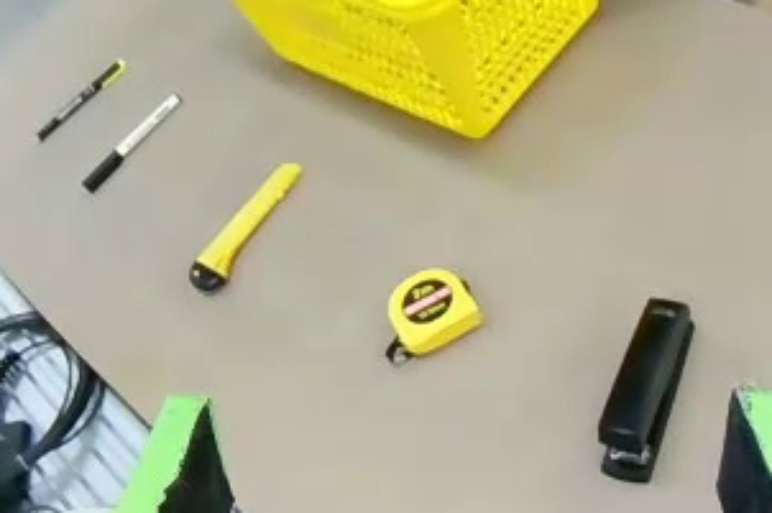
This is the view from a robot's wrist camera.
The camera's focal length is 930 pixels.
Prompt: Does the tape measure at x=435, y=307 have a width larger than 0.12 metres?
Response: nope

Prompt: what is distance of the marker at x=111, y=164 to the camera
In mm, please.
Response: 901 millimetres

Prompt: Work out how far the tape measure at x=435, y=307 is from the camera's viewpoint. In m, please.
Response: 0.667 metres

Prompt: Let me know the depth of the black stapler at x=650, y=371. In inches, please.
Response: 22.2 inches

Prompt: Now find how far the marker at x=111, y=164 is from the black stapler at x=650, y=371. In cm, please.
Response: 59.3 centimetres

